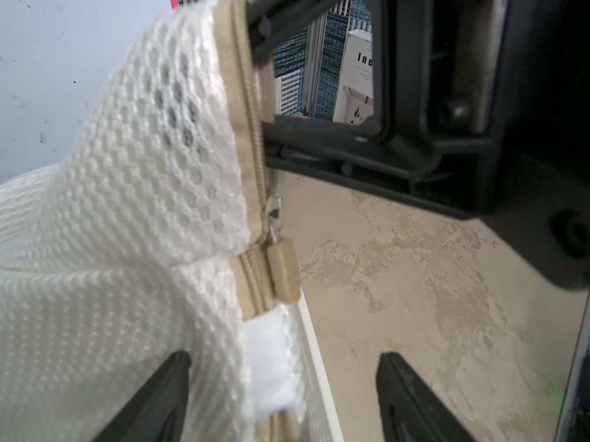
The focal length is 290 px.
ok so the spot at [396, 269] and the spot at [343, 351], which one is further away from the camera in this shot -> The spot at [396, 269].
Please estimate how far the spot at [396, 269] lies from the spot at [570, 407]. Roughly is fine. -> About 267 mm.
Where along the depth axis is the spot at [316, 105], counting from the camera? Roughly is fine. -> About 838 mm.
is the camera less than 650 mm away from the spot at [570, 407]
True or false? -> True.
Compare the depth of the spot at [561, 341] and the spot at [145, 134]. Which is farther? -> The spot at [561, 341].
